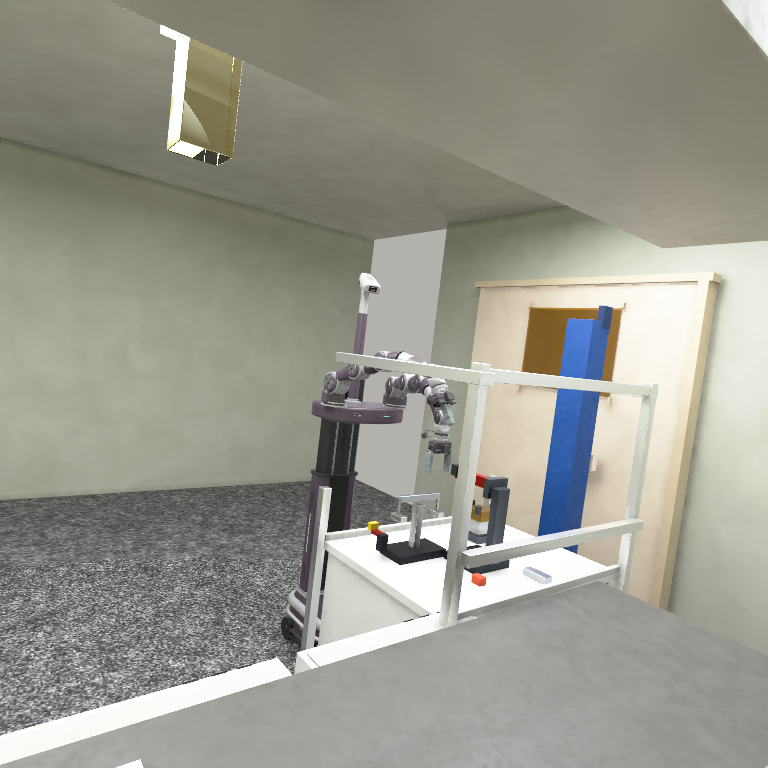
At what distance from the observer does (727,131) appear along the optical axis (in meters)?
0.624

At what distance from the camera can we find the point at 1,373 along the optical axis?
4324mm

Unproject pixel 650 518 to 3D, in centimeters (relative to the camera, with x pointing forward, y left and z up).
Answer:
(340.4, -167.9, -84.8)

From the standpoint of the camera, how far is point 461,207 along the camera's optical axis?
4.565 m

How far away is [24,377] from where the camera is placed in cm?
442.1

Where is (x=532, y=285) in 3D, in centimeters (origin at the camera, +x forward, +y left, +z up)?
(419.5, -115.3, 76.5)

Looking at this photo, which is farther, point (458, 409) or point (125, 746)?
point (458, 409)

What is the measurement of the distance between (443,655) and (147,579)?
276.1 cm

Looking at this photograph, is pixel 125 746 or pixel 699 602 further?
pixel 699 602

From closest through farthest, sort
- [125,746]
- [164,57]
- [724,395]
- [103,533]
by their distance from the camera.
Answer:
[125,746] → [164,57] → [724,395] → [103,533]

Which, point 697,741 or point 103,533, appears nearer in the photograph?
point 697,741

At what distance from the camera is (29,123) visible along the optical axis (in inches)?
148.03

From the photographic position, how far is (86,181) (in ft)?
14.825

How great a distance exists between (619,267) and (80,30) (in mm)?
3402

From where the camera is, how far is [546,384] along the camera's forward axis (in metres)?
1.600

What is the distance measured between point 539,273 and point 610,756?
3.806 m

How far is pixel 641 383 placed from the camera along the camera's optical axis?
3497mm

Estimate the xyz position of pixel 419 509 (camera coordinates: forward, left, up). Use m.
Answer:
(1.961, -0.129, -0.456)

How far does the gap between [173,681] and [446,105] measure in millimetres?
2644

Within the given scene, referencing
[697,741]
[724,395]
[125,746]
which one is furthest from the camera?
[724,395]

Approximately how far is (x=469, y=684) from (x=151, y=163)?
4535mm

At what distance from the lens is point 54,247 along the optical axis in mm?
4438

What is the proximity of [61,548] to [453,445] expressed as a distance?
3157 mm
